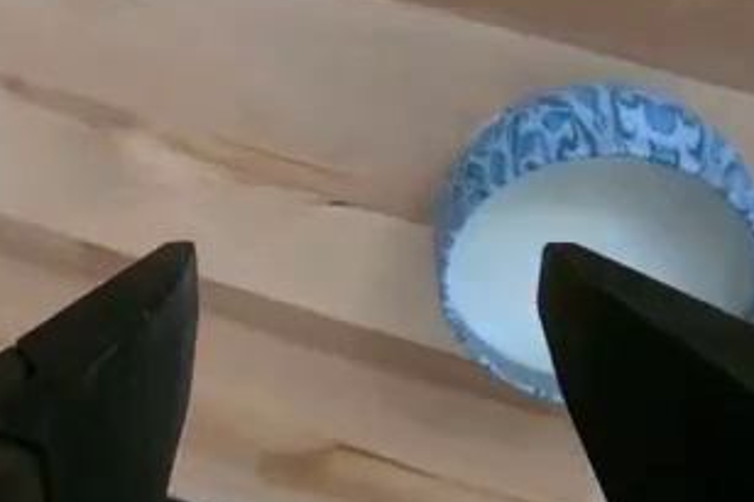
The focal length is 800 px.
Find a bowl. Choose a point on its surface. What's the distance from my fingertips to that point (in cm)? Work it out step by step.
Where the fingertips would meet: at (387, 272), depth ≈ 10.9 cm
Bowl: at (603, 226), depth ≈ 14.4 cm
Ahead = object depth − fingertip depth = 14.4 − 10.9 = 3.5 cm
Right of the fingertips ≈ 4.3 cm
Down from the fingertips ≈ -0.2 cm
Straight-line distance = √(ahead² + right² + down²) = √(3.5² + 4.3² + (-0.2)²) = 5.5 cm
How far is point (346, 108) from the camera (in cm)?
18.0
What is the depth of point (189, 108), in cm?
19.0
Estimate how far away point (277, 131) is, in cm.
18.6
